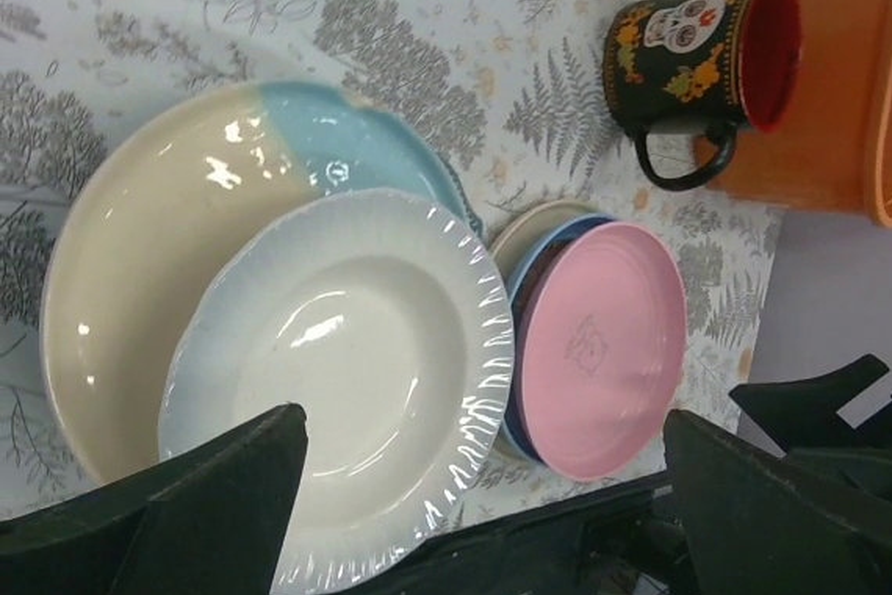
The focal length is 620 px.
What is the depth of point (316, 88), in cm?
25.3
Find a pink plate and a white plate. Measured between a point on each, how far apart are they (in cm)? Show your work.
Pink plate: at (603, 323), depth ~ 48.9 cm
White plate: at (363, 313), depth ~ 29.9 cm
Gap across the image ~ 15.2 cm
Depth gap = 48.9 - 29.9 = 19.0 cm
Straight-line distance = sqrt(gap across the image**2 + depth gap**2) = sqrt(15.2**2 + 19.0**2) = 24.3 cm
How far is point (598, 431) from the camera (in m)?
0.501
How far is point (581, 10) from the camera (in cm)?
44.6
